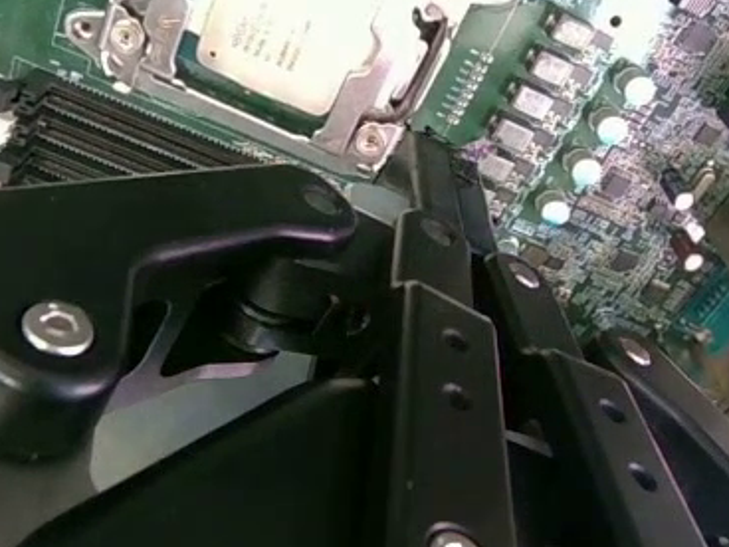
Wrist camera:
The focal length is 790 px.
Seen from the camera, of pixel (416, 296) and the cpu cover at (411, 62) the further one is the cpu cover at (411, 62).
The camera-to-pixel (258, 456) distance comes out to 3 inches.
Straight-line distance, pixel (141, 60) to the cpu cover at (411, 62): 3 inches.
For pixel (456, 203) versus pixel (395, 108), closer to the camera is pixel (456, 203).
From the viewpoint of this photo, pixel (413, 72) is 8 inches away.
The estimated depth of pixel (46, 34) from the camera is 8 inches.
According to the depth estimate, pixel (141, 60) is 8 inches from the camera.
